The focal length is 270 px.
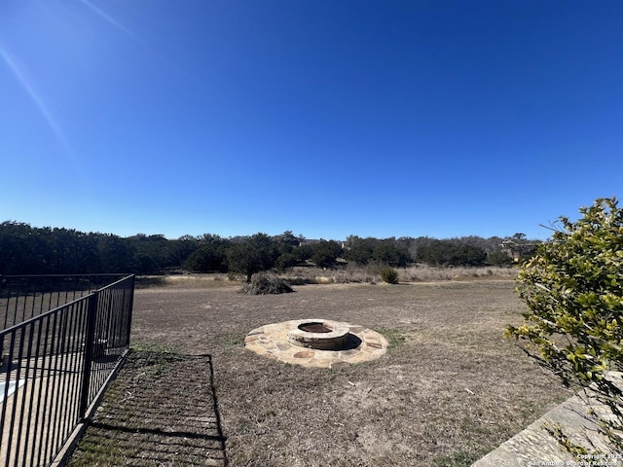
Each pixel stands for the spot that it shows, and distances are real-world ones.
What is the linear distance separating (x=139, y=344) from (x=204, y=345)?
3.86ft

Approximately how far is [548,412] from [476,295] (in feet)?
34.7

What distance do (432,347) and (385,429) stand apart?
9.19ft

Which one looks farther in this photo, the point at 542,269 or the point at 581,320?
the point at 542,269

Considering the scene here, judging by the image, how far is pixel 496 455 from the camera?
6.75 ft

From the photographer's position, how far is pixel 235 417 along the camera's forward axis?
9.29 ft

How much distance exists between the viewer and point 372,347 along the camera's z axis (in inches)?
195

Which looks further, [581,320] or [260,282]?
[260,282]

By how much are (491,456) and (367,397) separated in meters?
1.42

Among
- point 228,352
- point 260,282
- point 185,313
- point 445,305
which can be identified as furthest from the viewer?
point 260,282

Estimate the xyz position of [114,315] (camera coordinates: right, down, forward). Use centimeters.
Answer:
(-273, 114, 375)

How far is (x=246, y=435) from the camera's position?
2.56m

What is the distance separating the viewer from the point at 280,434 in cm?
259

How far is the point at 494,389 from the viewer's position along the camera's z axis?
11.2 feet

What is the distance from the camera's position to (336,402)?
10.3 ft

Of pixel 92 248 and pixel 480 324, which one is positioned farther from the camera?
pixel 92 248

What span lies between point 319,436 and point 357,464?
459 mm

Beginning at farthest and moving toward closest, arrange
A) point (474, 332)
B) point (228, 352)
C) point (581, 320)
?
point (474, 332), point (228, 352), point (581, 320)

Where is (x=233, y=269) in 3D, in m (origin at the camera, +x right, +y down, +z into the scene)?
(-4.64, 2.10, 16.02)

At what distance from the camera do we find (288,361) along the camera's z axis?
432cm

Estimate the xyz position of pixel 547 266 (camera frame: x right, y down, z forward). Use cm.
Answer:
(142, 20, 162)

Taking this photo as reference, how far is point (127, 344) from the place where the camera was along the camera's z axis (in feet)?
14.7

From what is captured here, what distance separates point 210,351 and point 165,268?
960 inches
